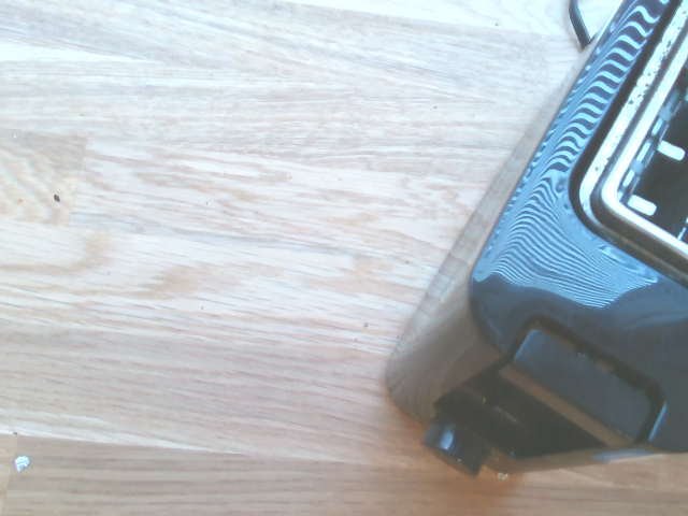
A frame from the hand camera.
Operator: Depth to the point at <390, 91>, please. Use centimeters. Leave out the unit.
Robot: 40.3
Operator: Give me the depth of the point at <490, 30>. Use centimeters. Leave out the unit.
Robot: 42.3
Operator: I need to know which is nearer the camera, the point at <226, 291> or the point at <453, 436>.
Robot: point at <453, 436>
Operator: What's the camera's distance to the point at <366, 321>? Use centimeters. Leave out the unit.
Robot: 35.8
